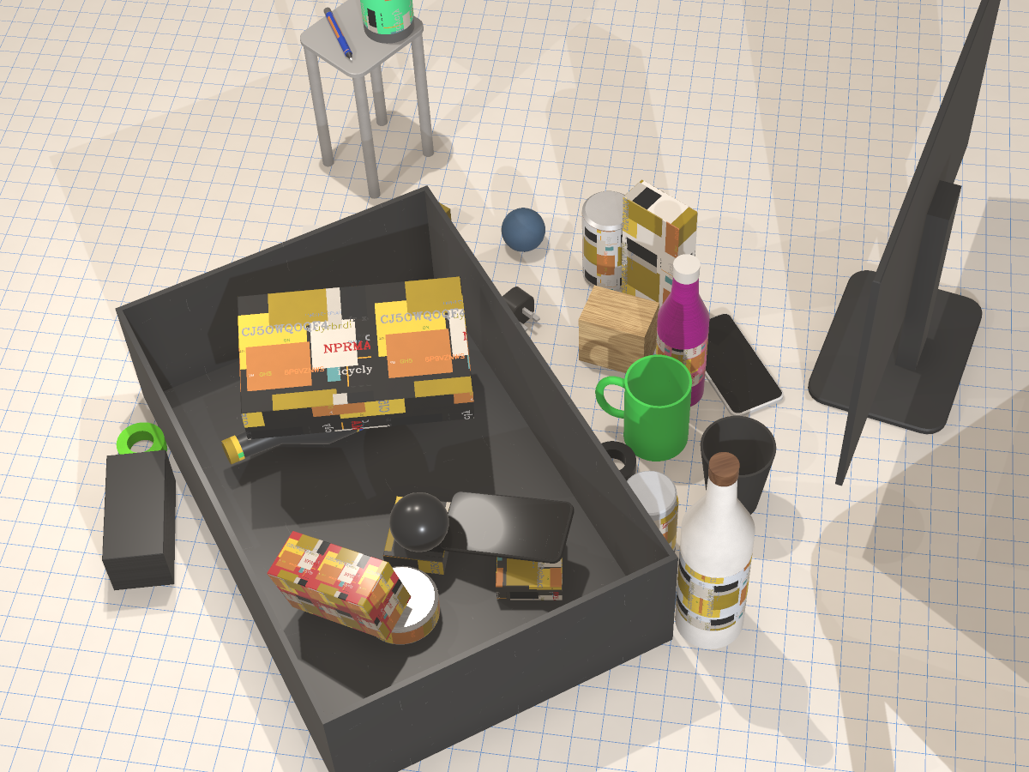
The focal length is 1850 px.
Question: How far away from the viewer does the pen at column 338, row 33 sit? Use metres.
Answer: around 2.30 m

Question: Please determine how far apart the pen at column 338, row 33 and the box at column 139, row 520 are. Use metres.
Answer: around 0.66 m

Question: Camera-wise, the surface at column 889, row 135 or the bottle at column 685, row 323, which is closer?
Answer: the bottle at column 685, row 323

